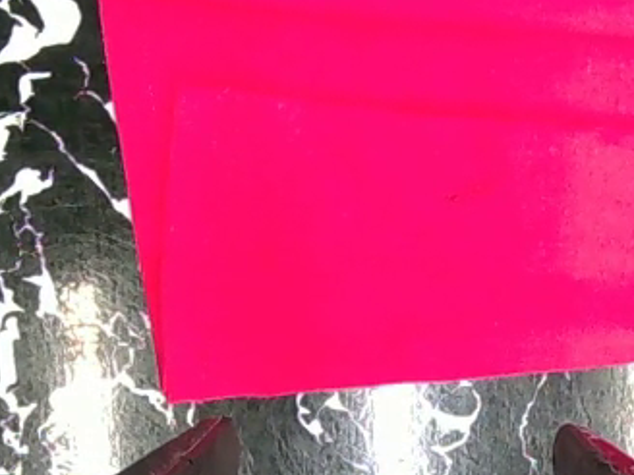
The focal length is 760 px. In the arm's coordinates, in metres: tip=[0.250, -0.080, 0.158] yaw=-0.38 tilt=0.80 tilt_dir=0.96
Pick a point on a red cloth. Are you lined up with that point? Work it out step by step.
Red cloth: at (455, 126)
Where the gripper would land if lowered straight down: (311, 357)
Error right in the picture ≈ 0.055 m
Error up in the picture ≈ 0.089 m
Picture right, in the arm's axes = (cos(yaw), sin(yaw)) = (cos(-0.38), sin(-0.38)) = (0.929, -0.371)
Picture up, in the arm's axes = (-sin(yaw), cos(yaw)) = (0.371, 0.929)
Move = error right × picture right + error up × picture up = 0.055 × (0.929, -0.371) + 0.089 × (0.371, 0.929) = (0.084, 0.062) m
Goal = tip + move = (0.250, -0.080) + (0.084, 0.062) = (0.334, -0.018) m
Distance to move = √(0.084² + 0.062²) = 0.104 m
Lined up (within 0.02 m)? 0.104 ≥ 0.02, so no
